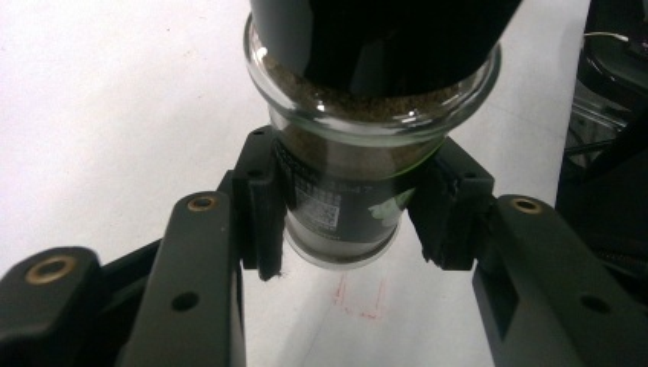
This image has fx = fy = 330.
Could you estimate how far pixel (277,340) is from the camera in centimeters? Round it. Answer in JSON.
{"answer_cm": 17}
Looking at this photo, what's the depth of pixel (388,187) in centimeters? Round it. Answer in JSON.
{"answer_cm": 8}
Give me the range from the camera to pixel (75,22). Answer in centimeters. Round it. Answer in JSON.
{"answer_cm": 25}
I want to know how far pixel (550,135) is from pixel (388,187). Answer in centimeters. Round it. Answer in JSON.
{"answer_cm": 24}
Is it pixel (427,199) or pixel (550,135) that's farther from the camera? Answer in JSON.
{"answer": "pixel (550,135)"}
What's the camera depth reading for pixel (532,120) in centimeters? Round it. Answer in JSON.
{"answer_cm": 26}
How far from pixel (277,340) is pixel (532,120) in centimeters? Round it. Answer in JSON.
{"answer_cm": 25}
